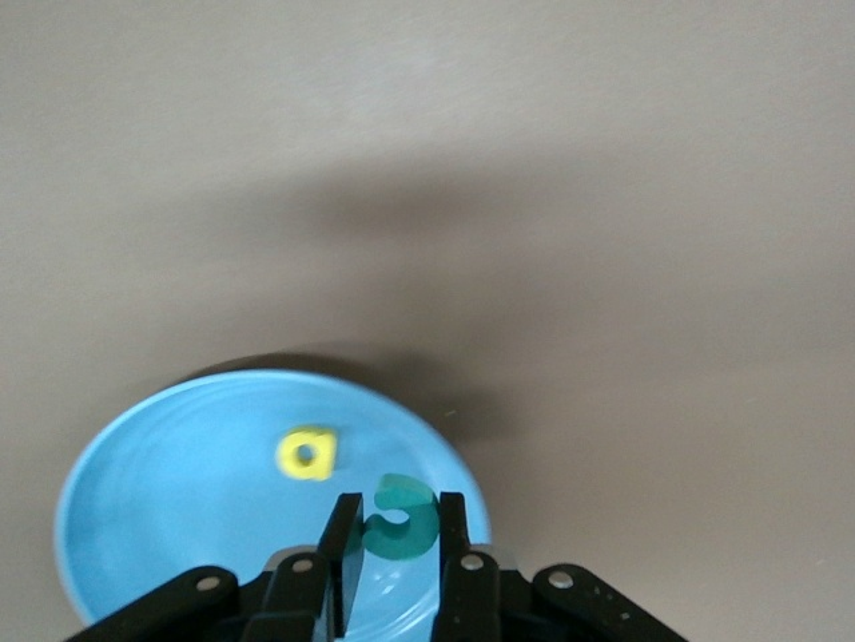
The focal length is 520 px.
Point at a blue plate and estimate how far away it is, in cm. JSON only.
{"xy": [179, 488], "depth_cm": 25.1}
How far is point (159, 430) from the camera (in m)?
0.234
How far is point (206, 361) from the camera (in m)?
0.235
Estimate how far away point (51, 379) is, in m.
0.232
